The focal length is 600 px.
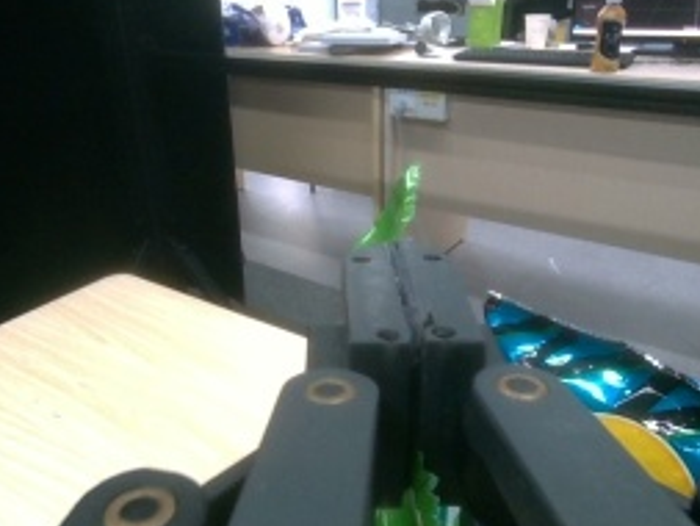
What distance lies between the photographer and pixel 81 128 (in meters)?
1.444

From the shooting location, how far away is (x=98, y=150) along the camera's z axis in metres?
1.493

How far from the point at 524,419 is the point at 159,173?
63.42 inches

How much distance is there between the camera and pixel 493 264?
6.969 feet

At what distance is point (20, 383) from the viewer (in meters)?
0.535

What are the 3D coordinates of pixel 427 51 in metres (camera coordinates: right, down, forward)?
(0.212, -0.584, 1.655)

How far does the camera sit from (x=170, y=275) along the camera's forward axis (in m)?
1.682

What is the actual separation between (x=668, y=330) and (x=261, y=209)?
1639mm

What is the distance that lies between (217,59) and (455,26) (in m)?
0.901

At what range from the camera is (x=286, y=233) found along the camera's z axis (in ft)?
7.930

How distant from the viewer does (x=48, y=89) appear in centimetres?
135.8

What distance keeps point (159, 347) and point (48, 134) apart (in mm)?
1024

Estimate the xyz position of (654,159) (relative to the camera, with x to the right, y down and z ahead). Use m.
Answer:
(0.678, -0.232, 1.351)

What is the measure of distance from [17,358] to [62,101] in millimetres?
1012

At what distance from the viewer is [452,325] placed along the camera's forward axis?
0.271ft

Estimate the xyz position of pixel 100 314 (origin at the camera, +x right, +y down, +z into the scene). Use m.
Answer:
(-0.270, 0.055, 0.647)

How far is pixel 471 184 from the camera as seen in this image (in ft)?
5.337

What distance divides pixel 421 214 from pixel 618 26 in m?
0.770

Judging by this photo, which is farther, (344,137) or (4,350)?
(344,137)

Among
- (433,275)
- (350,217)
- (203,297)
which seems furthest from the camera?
(350,217)

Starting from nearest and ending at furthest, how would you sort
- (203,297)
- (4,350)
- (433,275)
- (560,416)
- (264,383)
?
(560,416) → (433,275) → (264,383) → (4,350) → (203,297)

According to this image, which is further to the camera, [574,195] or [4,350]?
[574,195]

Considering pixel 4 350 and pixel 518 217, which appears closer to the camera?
pixel 4 350
